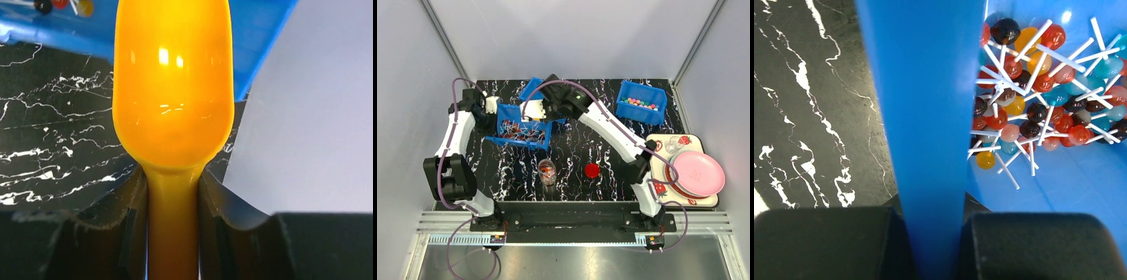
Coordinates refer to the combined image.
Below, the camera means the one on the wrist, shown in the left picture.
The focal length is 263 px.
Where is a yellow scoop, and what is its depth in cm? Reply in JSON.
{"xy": [172, 77], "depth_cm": 10.7}
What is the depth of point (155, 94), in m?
0.11
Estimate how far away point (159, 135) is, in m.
0.11
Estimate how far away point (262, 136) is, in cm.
61.5
